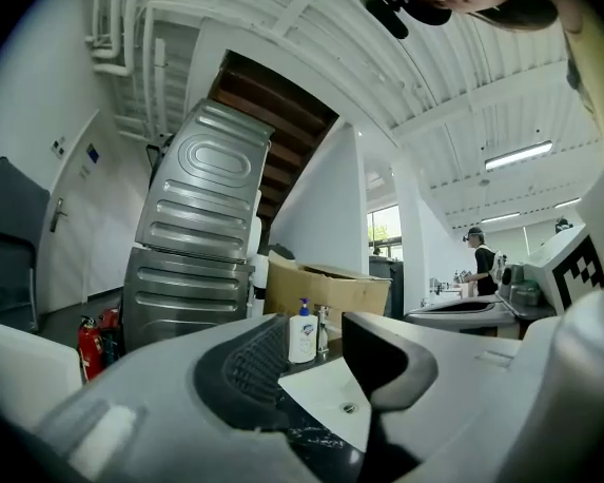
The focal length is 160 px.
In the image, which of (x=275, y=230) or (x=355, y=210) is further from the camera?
(x=275, y=230)

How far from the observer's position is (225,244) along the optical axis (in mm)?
660

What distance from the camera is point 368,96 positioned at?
122.8cm

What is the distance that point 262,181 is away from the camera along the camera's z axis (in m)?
1.95

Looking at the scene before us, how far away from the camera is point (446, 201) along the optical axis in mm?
3075

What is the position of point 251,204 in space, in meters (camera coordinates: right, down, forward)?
(-0.248, -0.182, 0.751)

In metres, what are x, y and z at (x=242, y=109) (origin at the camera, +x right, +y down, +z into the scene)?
(-0.567, -1.230, 1.187)

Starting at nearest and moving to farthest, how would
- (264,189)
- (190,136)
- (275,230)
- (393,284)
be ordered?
1. (190,136)
2. (393,284)
3. (264,189)
4. (275,230)

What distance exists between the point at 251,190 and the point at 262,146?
0.29 meters

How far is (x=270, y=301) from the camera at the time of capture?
2.920 ft

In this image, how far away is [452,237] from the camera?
15.860 ft

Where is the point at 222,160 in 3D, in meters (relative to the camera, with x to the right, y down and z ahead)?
(-0.385, -0.386, 0.679)

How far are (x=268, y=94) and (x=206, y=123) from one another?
95.0cm

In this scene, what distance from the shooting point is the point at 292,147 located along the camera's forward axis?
5.513ft

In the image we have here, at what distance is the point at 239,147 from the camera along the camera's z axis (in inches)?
28.86

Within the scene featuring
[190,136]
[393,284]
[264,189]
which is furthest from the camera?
[264,189]

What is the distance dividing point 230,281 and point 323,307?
40.7 cm

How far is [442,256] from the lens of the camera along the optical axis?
172.81 inches

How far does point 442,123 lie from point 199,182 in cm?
229.5

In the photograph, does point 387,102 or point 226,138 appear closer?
point 226,138

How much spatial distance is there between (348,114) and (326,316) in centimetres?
173.9

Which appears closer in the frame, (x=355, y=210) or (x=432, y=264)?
(x=355, y=210)

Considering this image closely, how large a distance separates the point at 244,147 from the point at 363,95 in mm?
1429
